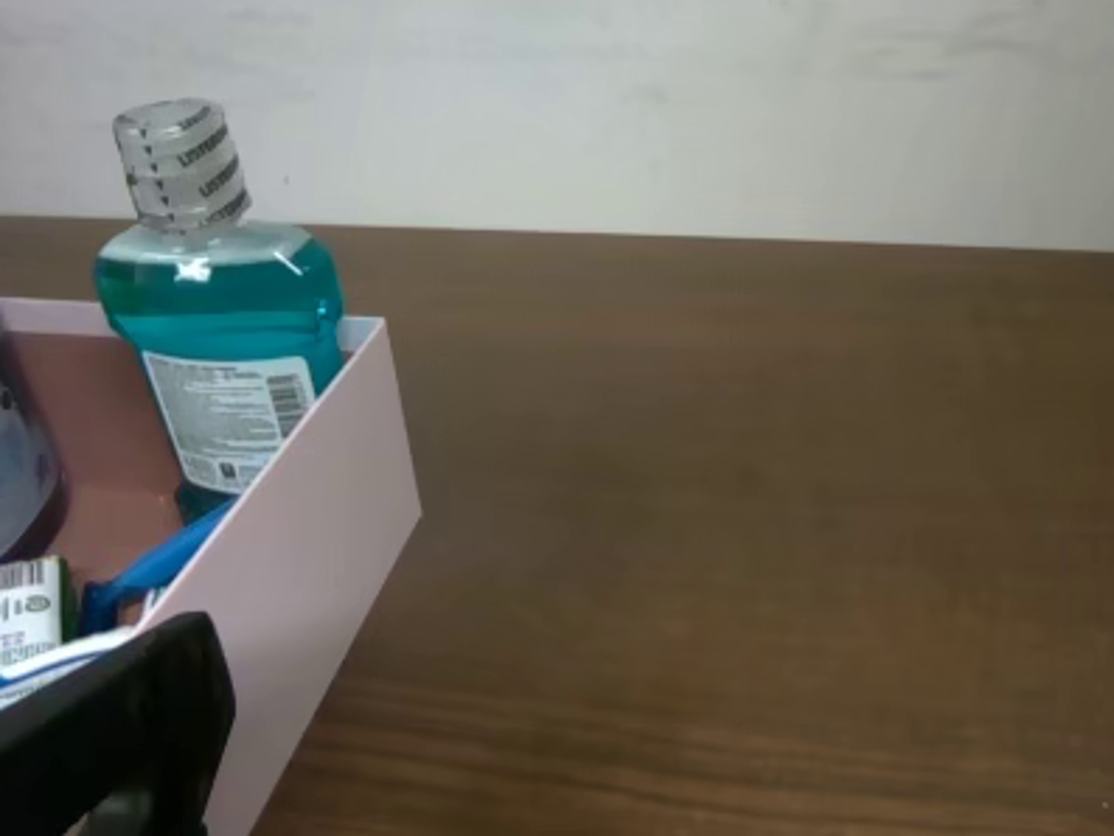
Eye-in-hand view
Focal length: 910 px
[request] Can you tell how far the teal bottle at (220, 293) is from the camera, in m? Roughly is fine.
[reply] About 0.28 m
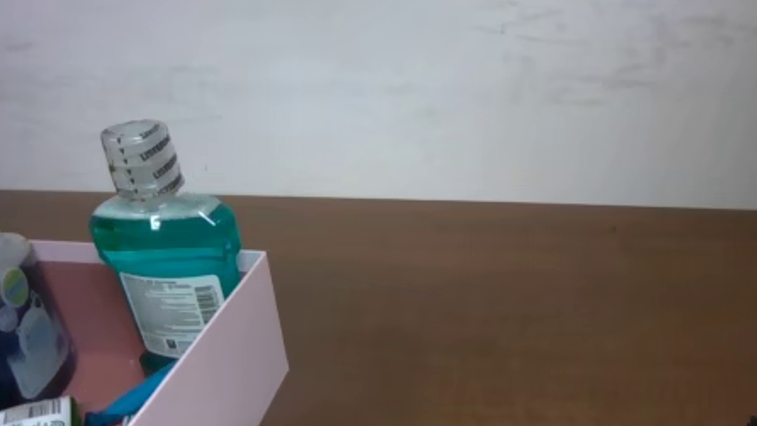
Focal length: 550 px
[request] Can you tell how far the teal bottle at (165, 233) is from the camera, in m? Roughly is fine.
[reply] About 0.28 m
